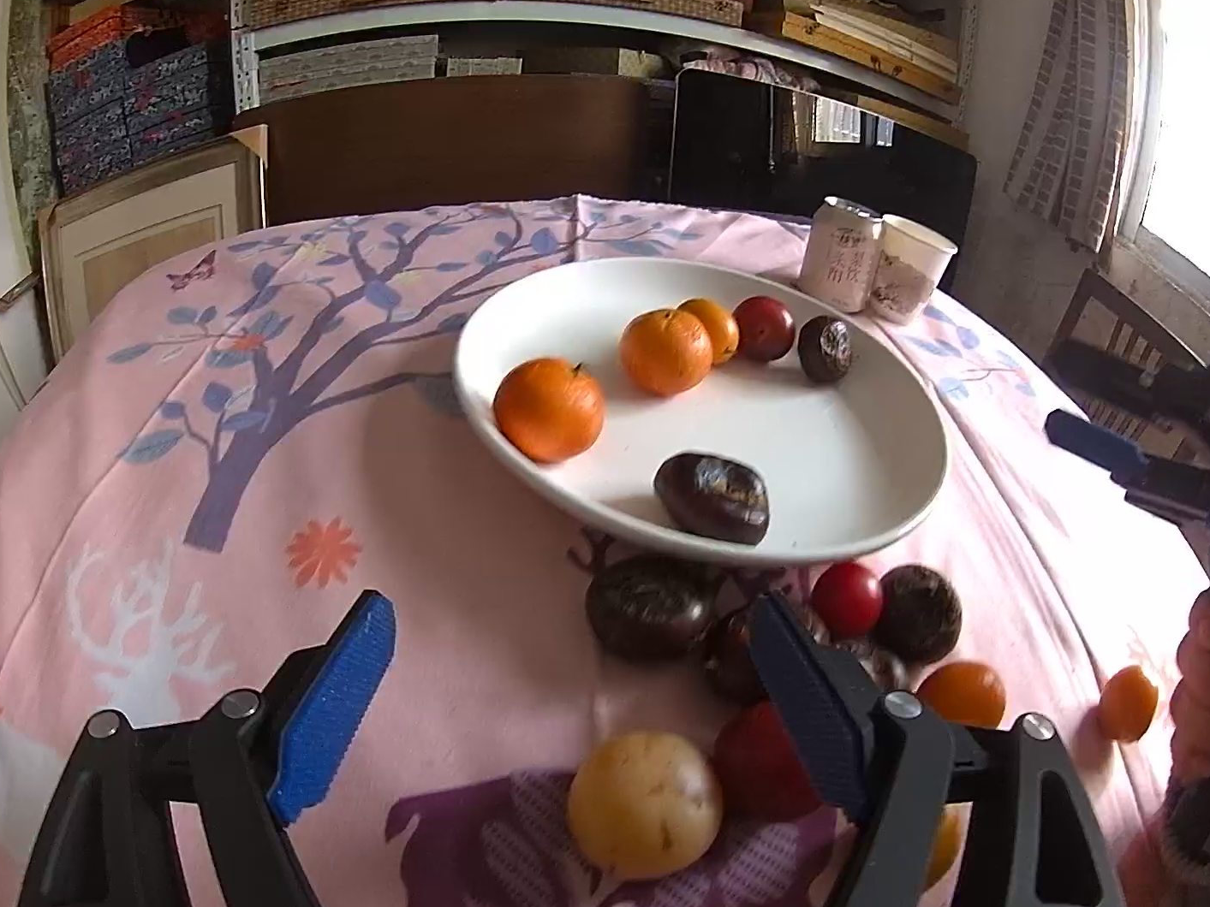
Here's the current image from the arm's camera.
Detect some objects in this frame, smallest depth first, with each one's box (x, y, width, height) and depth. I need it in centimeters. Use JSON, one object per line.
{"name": "yellow potato", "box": [568, 732, 155, 148], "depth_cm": 10.7}
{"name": "red cherry tomato", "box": [712, 702, 109, 119], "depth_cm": 11.7}
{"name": "small orange fruit", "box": [915, 661, 91, 67], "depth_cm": 12.7}
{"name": "dark round fruit", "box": [703, 607, 64, 99], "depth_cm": 14.6}
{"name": "dark round fruit", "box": [872, 565, 91, 101], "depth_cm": 15.6}
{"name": "dark round fruit", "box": [586, 555, 126, 107], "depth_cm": 15.7}
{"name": "red cherry tomato", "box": [811, 561, 72, 77], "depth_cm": 16.4}
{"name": "dark round fruit", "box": [653, 453, 116, 92], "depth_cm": 18.5}
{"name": "small orange fruit", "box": [493, 358, 112, 105], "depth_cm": 20.1}
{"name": "white plate", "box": [455, 258, 492, 309], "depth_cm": 23.8}
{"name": "small orange fruit", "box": [619, 309, 96, 87], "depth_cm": 24.7}
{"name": "dark round fruit", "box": [798, 316, 54, 68], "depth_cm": 27.6}
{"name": "small orange fruit", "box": [678, 298, 62, 68], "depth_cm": 27.6}
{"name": "dark round fruit", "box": [733, 296, 63, 67], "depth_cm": 28.5}
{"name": "paper cup", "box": [870, 215, 87, 108], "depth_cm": 34.4}

